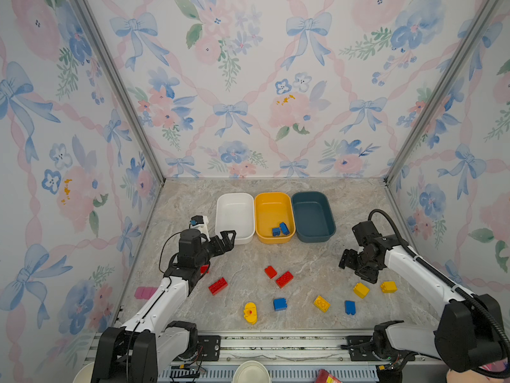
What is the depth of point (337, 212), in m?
1.107
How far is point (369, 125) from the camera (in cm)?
103.5
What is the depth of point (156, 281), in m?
0.897
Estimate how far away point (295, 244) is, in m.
1.000
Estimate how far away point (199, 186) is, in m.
1.205
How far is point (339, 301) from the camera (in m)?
0.853
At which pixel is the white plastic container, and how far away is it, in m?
(230, 207), 1.142 m
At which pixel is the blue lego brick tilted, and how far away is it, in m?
(285, 230), 1.002 m
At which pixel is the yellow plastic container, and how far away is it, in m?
(274, 218), 1.060 m
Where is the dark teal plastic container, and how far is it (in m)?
(314, 220), 1.066 m
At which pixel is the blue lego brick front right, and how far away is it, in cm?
(350, 305), 84.2 cm
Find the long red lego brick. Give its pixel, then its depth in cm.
(216, 287), 86.7 cm
